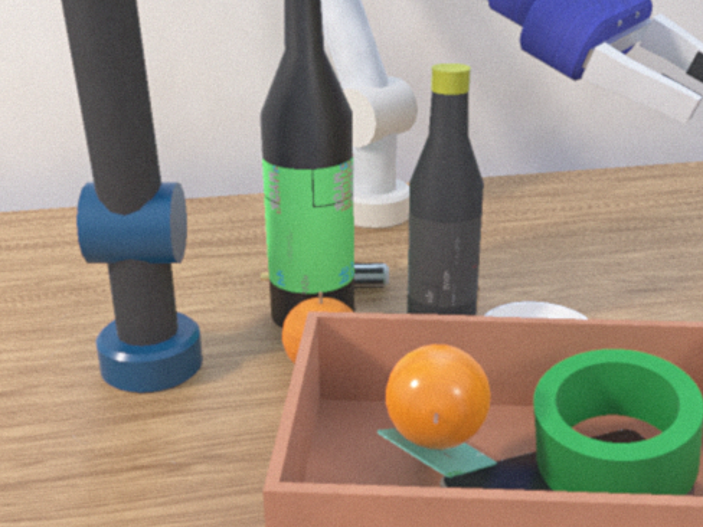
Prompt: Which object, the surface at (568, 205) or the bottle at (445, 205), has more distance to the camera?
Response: The surface at (568, 205) is more distant.

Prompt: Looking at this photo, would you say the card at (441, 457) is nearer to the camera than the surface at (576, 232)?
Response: Yes.

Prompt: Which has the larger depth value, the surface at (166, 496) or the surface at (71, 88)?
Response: Looks like the surface at (71, 88).

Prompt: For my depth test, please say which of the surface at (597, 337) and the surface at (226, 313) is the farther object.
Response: It would be the surface at (226, 313).

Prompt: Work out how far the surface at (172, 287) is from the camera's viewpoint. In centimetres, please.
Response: 69 centimeters or so.

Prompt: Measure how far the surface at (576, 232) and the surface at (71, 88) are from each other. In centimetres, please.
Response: It comes to 61 centimeters.

